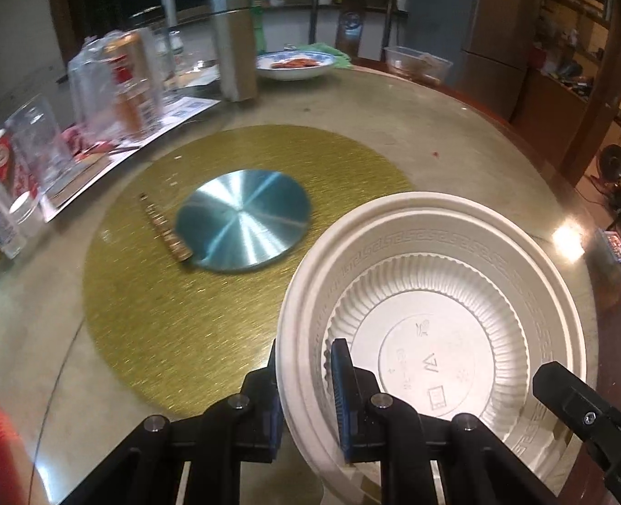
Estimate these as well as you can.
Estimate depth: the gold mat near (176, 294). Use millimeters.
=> 191
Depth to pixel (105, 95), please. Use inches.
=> 10.7
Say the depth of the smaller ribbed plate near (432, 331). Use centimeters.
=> 13.2
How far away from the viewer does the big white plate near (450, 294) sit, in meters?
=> 0.142
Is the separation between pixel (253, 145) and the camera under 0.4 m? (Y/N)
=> Y
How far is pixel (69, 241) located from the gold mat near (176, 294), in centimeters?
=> 21.2
